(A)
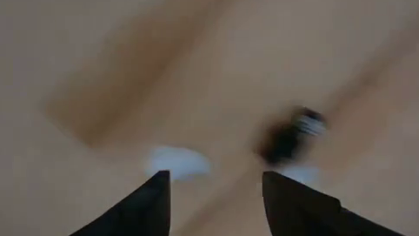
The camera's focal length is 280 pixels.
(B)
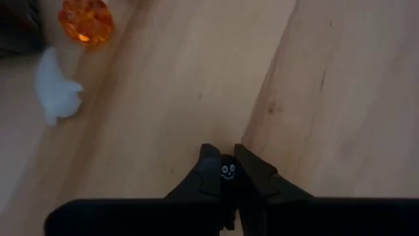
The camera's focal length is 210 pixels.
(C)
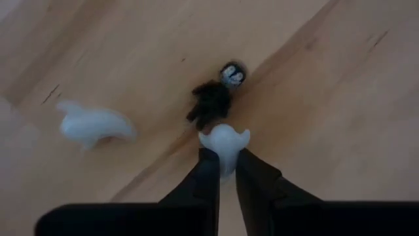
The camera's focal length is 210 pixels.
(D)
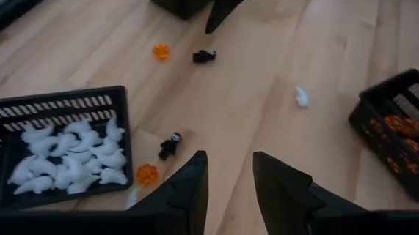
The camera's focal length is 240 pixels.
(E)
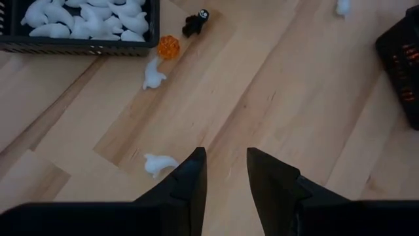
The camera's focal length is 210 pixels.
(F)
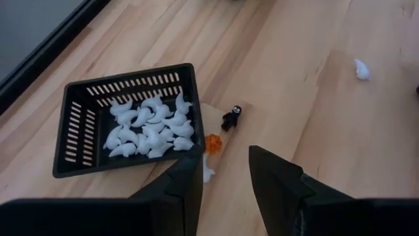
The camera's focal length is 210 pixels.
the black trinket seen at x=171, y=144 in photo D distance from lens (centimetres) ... 28
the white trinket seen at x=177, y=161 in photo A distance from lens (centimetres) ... 14
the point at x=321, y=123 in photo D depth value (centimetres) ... 32
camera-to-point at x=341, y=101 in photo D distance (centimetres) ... 35
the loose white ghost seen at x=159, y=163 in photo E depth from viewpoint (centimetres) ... 21
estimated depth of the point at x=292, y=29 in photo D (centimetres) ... 42
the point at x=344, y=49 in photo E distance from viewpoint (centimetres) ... 27
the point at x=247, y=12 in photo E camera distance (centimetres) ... 25
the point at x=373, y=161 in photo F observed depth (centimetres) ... 25
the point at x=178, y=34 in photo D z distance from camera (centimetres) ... 38
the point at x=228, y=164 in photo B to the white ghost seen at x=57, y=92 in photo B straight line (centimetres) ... 8
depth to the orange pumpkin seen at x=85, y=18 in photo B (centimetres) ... 10
